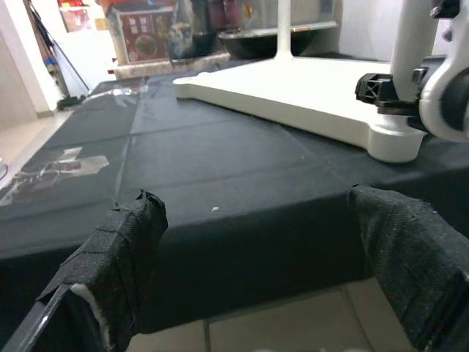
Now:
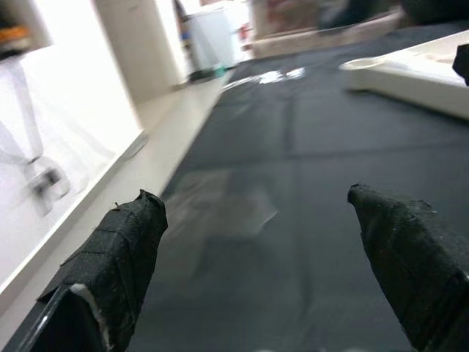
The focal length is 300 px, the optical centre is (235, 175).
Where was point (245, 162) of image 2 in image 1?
[95, 140]
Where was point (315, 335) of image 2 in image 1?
[120, 195]
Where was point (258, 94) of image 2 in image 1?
[112, 103]
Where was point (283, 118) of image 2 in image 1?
[128, 116]
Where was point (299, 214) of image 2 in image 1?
[125, 158]
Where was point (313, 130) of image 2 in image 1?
[146, 121]
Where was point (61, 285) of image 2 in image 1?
on the gripper
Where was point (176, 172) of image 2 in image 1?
[40, 150]
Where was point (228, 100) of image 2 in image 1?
[87, 107]
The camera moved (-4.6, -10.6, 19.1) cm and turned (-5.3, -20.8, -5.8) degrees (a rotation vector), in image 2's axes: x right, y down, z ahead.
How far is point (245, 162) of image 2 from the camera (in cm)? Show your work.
In image 1: (95, 140)
Lens distortion: small
Corrected for the turn = (95, 140) rotated by (5.3, 20.8, 5.8) degrees = (217, 108)
Shift in y = 108 - 162 = -54 px
Pixels from centre = 108 - 175 = -67 px
Depth = (focal length * move down - pixels from centre * move ahead) / shift = (300 * (-10.6) - (-67) * 19.1) / (-54) = (-3180 - (-1279.7)) / (-54) = -1900.3 / (-54) = 35.2 cm
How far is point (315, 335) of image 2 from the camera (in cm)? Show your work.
In image 1: (120, 195)
Lens distortion: small
Corrected for the turn = (120, 195) rotated by (5.3, 20.8, 5.8) degrees = (234, 161)
Shift in y = 161 - 335 = -174 px
Pixels from centre = 161 - 175 = -14 px
Depth = (focal length * move down - pixels from centre * move ahead) / shift = (300 * (-10.6) - (-14) * 19.1) / (-174) = (-3180 - (-267.4)) / (-174) = -2912.6 / (-174) = 16.7 cm
